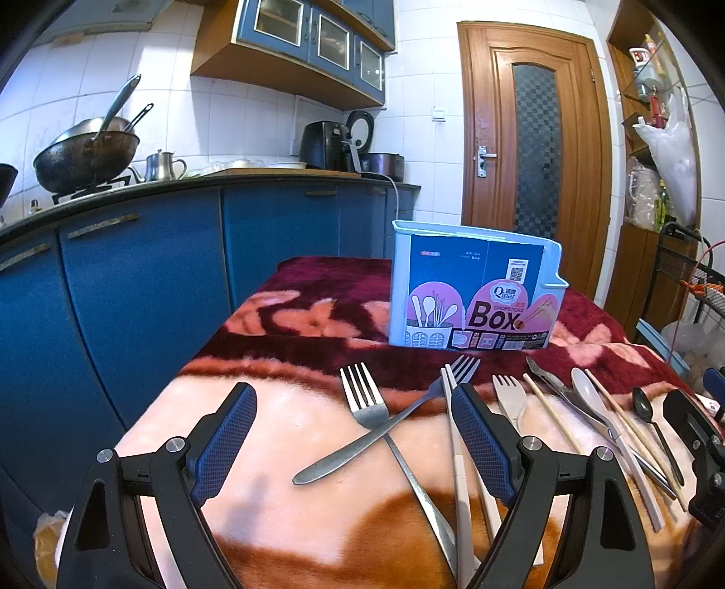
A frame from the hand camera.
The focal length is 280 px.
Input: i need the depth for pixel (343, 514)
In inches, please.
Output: Pixel (343, 514) sits about 4.5 in away.
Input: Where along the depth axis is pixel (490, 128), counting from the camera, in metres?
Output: Roughly 1.143 m.
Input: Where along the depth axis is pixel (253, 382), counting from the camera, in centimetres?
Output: It's roughly 20.8 cm from the lens.
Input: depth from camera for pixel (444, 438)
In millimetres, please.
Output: Around 160 mm.
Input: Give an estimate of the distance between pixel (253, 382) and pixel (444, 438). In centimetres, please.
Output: Looks like 14.9 cm.
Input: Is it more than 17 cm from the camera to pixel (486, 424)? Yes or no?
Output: no
